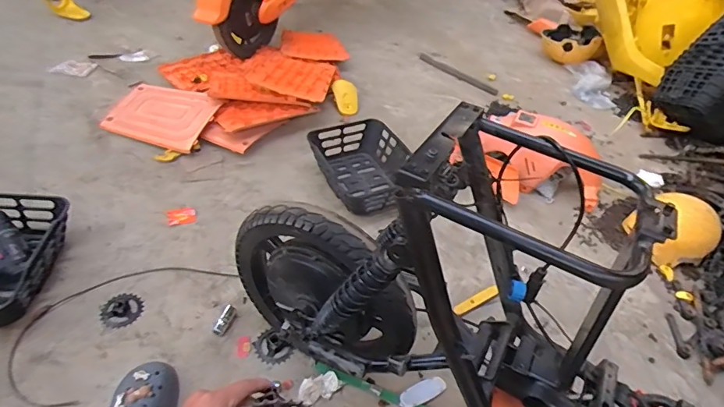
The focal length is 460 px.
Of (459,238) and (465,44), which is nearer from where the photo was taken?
(459,238)

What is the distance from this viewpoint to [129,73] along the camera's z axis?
1731mm

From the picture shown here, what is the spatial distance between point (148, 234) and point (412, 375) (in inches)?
29.89

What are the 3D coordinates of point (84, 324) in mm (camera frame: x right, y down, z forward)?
(-611, 267, 1007)

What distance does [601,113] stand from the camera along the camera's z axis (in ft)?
6.153

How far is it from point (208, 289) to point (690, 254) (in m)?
1.294

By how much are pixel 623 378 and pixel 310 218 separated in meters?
0.829

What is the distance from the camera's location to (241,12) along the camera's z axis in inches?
66.10

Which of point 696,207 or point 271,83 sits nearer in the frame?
point 696,207

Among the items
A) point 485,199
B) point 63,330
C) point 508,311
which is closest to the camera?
point 485,199

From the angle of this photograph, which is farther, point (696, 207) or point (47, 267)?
point (696, 207)

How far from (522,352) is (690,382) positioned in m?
0.662

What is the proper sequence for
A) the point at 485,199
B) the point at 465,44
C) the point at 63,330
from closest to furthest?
the point at 485,199 → the point at 63,330 → the point at 465,44

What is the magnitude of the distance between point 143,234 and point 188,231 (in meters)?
0.111

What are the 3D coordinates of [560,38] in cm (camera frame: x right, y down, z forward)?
(92.5, -76.9, 213.0)

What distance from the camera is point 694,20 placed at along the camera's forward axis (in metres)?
1.888

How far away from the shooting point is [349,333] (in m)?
0.842

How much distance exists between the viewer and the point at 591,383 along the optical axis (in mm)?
748

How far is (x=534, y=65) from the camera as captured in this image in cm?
208.2

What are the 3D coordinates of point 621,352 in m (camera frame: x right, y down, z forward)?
(0.613, 0.351, 1.081)

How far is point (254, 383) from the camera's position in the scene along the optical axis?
47.6 cm

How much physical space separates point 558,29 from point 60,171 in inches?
83.44

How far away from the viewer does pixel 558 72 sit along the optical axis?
2.079 metres
